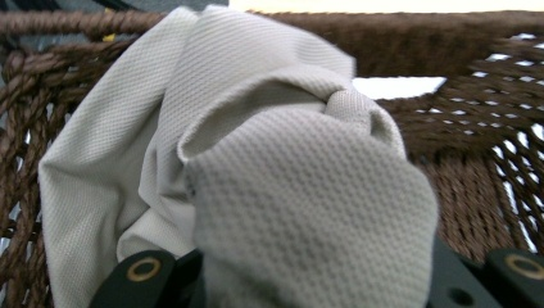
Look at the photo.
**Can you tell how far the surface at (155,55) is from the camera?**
8.3 centimeters

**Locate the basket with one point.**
(476,146)

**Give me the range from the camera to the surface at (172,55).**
8.2 centimeters

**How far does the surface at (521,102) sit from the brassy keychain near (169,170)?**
I don't see any brassy keychain in this image.

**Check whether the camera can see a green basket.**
Nope

